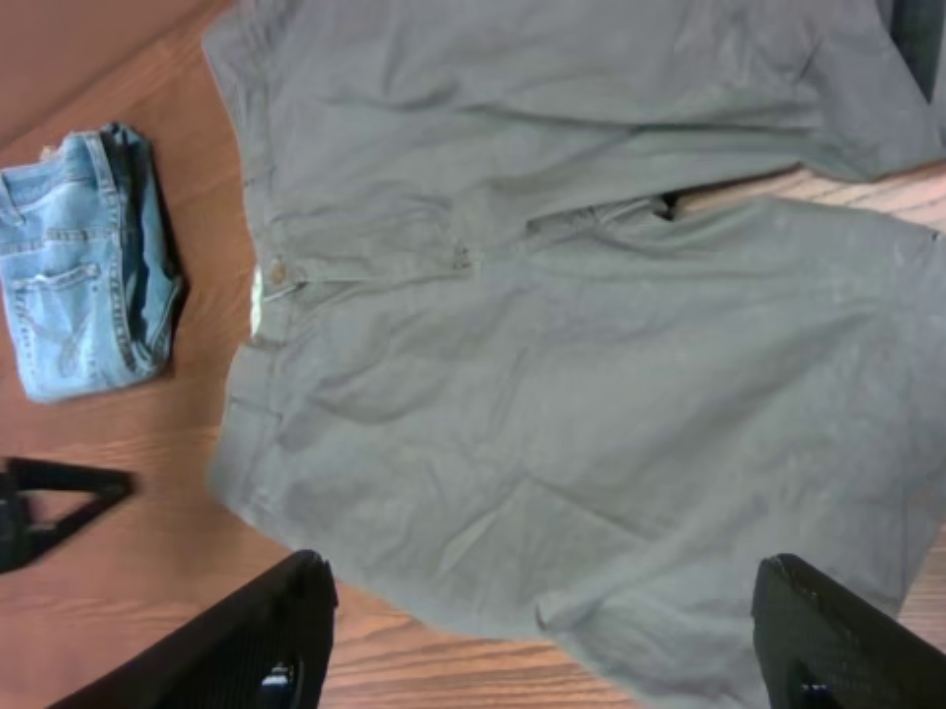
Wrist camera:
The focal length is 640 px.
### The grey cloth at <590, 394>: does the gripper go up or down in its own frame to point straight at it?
down

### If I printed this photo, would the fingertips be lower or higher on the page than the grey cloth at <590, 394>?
lower

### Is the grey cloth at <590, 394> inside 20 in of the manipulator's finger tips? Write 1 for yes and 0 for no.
1

